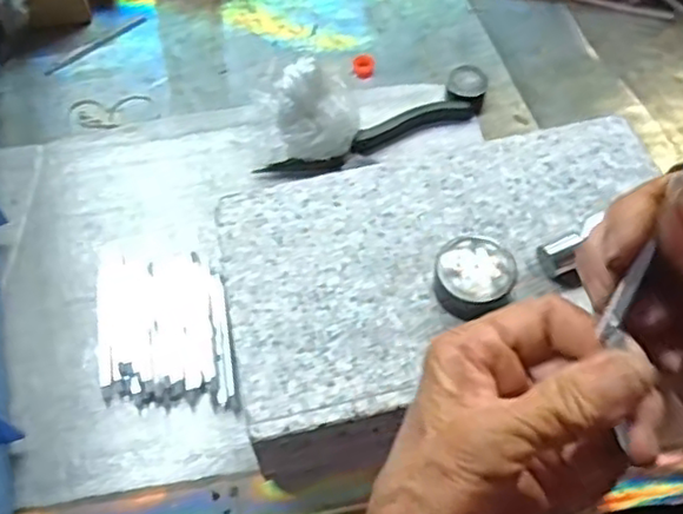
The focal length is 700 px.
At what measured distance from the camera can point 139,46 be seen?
0.573 meters

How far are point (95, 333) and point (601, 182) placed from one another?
0.312 meters

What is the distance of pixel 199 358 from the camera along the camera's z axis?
0.419 metres

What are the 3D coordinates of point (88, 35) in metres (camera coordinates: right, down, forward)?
(-0.212, -0.185, 0.587)

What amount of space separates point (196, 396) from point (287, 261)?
0.108m

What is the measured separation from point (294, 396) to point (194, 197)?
20.4 centimetres

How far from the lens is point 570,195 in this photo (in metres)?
0.383

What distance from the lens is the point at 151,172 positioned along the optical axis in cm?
49.8

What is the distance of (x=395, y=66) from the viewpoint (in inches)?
21.68

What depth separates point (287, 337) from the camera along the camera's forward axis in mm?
344

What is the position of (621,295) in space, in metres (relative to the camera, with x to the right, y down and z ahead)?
(0.088, 0.012, 0.221)

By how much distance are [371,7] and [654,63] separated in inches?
9.03

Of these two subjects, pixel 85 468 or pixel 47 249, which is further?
pixel 47 249

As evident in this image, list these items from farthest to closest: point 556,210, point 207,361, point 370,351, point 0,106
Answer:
point 0,106 → point 207,361 → point 556,210 → point 370,351

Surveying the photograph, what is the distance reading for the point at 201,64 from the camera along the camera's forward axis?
21.93 inches

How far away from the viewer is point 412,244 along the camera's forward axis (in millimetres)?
369

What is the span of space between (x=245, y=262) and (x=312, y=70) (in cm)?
16.0

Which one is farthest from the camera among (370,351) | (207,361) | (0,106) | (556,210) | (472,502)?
(0,106)

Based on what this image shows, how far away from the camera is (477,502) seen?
0.208m

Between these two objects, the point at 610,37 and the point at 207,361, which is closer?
the point at 207,361

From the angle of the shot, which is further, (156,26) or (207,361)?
(156,26)

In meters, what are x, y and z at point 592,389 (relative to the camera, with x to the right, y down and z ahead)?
(0.076, 0.040, 0.211)
